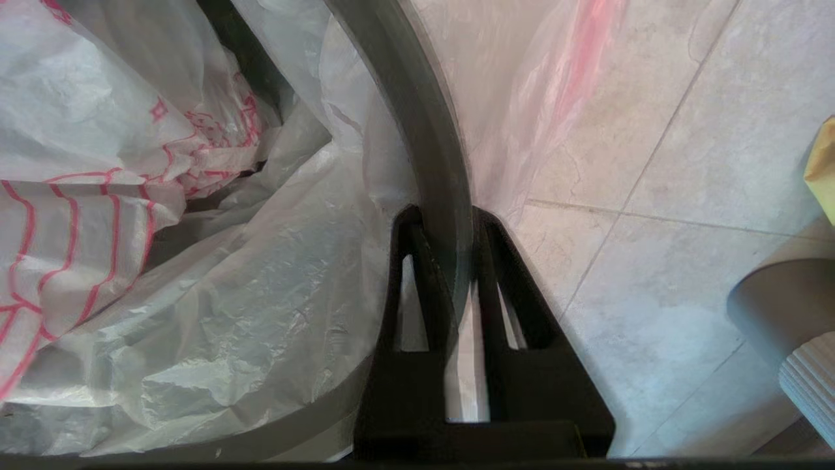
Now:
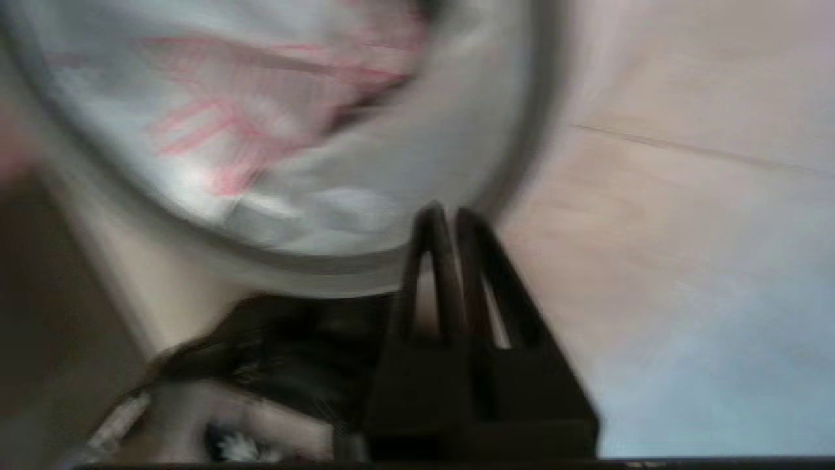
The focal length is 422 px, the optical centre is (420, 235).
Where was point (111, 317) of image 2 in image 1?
out of view
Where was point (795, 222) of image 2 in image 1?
[632, 262]
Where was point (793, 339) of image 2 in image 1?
[637, 353]
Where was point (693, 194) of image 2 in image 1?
[553, 246]
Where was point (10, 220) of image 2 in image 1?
out of view
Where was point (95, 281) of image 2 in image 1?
out of view
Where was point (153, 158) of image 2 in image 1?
out of view
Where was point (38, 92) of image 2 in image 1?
out of view
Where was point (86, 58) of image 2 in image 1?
out of view
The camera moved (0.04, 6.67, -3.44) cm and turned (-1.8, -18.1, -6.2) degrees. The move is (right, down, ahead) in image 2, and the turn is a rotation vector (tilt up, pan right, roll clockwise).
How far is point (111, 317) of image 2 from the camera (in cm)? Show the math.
In image 1: out of view, so can't triangulate
Estimated depth ≈ 89.7 cm
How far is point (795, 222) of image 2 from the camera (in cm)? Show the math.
In image 1: (632, 262)
Lens distortion: small
With the camera's turn undone = (632, 262) rotated by (1.8, 18.1, 6.2) degrees = (832, 291)
Parallax in y = 291 - 222 = 69 px
Pixels from centre = 291 - 235 = 56 px
Depth = (focal length · move down - pixels from centre · move ahead) / parallax = (422 · 6.67 - 56 · (-3.44)) / 69 = (2814.74 - (-192.64)) / 69 = 3007.38 / 69 = 43.6 cm
